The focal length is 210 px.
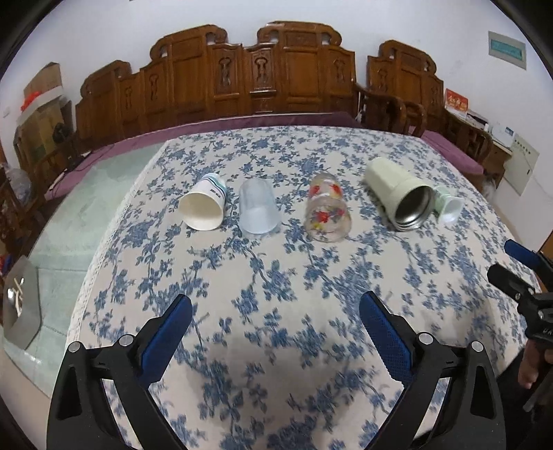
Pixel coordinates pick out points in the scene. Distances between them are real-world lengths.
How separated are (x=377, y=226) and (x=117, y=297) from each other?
1.386ft

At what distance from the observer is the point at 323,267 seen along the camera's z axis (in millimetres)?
274

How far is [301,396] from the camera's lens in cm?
16.6

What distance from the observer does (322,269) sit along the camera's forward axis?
272 mm

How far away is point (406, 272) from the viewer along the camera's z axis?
26.2cm

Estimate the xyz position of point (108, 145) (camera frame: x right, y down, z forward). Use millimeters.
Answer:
(-1207, -643, 1072)

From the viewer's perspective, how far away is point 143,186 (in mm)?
425

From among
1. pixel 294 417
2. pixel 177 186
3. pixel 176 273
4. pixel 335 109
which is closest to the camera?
pixel 294 417

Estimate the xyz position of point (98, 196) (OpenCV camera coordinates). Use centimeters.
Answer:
(-49.2, -10.7, 42.7)

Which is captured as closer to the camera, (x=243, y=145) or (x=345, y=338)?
(x=345, y=338)

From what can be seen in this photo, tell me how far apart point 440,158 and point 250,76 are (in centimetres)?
111.4

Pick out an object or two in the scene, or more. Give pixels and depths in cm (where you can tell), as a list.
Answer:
- cream steel-lined tumbler [401, 197]: 26.8 cm
- small green-white cup [449, 206]: 31.0 cm
- metal tray [21, 312]
- clear plastic cup [258, 209]
- table [277, 346]: 20.5 cm
- white paper cup [204, 206]: 29.8 cm

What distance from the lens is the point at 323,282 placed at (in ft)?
0.847

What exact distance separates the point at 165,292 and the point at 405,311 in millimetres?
314

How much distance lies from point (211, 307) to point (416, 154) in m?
0.707

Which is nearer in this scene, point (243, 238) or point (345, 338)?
point (345, 338)

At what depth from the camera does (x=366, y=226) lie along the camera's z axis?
32.6cm

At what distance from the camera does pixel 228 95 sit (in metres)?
1.072
